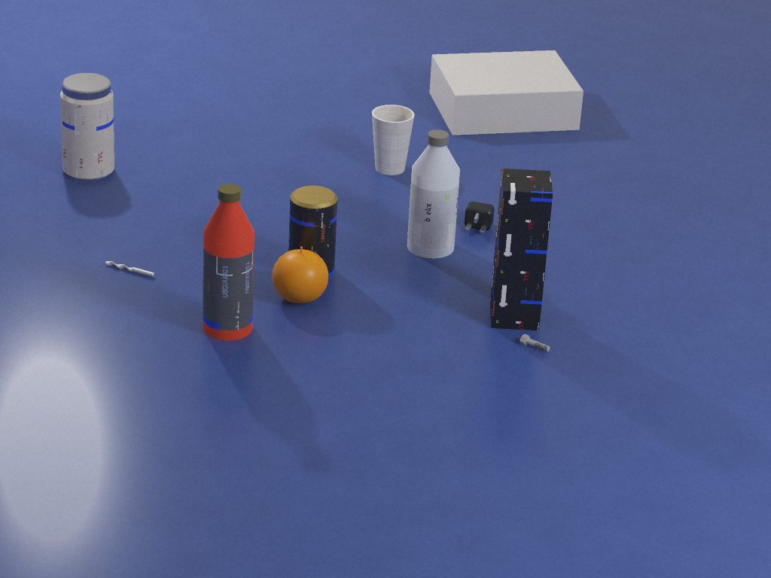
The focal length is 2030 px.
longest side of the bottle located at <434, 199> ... 0.2m
